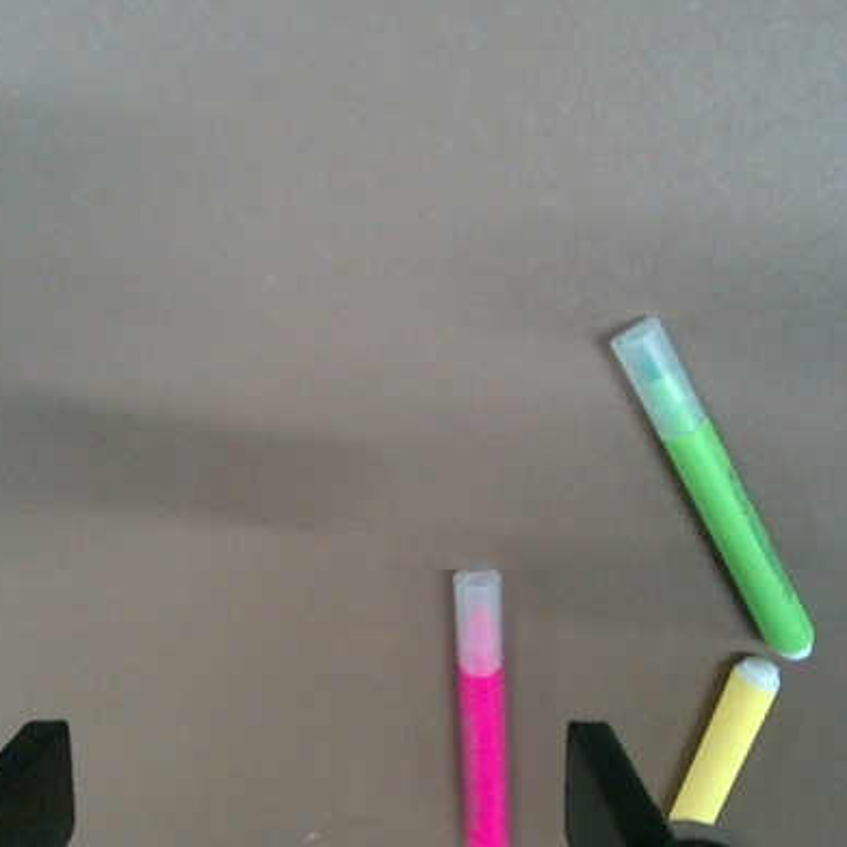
1. Relative to the hand, does the pink marker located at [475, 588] fall on the left or right?
right
2. How far is the pink marker beyond where the jaws currently end, along the gripper axis?
~12.3 centimeters
